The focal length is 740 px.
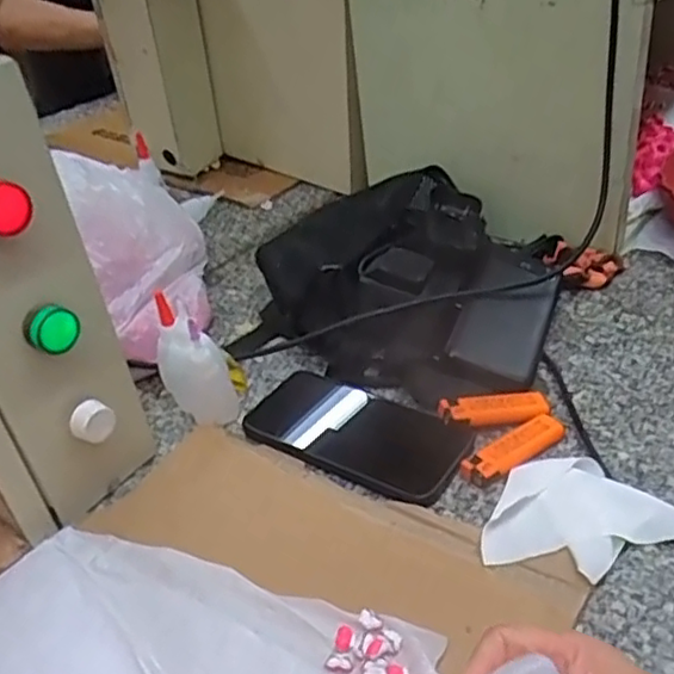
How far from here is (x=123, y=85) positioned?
0.94 meters

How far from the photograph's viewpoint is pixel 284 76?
0.93 m

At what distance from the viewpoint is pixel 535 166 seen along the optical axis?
0.75 meters

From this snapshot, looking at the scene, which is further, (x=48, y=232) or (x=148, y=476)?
(x=148, y=476)

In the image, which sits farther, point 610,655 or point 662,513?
point 662,513

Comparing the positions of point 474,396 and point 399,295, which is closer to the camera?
point 474,396

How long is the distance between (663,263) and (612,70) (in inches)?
7.42

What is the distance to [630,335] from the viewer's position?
2.036ft

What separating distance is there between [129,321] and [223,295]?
0.13 m

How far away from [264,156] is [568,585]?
2.441 ft

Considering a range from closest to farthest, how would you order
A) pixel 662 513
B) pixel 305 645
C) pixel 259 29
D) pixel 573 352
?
pixel 305 645 → pixel 662 513 → pixel 573 352 → pixel 259 29

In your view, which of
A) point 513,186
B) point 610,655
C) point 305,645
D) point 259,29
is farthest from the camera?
point 259,29

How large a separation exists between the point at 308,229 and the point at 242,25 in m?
0.34

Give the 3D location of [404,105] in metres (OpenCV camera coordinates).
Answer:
(0.072, -0.241, 0.789)

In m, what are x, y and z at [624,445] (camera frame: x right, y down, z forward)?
(0.206, 0.078, 0.513)

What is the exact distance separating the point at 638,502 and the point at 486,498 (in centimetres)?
9.9

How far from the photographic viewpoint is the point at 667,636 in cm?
38.8

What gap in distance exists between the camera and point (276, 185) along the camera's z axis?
94.8cm

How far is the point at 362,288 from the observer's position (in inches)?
24.55

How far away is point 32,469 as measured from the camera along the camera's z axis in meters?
0.48

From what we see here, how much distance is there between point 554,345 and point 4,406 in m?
0.41

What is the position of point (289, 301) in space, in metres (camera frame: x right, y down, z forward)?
(-0.040, -0.030, 0.648)

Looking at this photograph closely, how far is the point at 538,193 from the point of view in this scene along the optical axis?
2.481 feet
